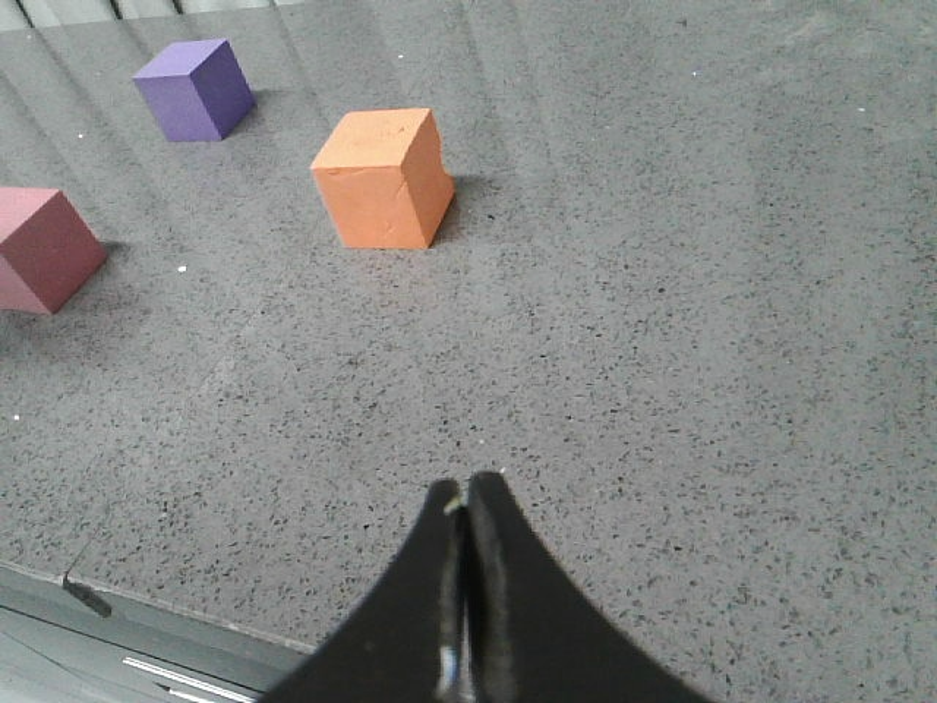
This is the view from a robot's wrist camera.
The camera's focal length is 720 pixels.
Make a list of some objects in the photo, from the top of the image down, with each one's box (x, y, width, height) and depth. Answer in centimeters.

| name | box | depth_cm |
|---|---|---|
| purple cube | [133, 40, 122, 101] | 58.2 |
| orange cube | [310, 108, 144, 141] | 41.7 |
| red cube | [0, 187, 107, 126] | 47.5 |

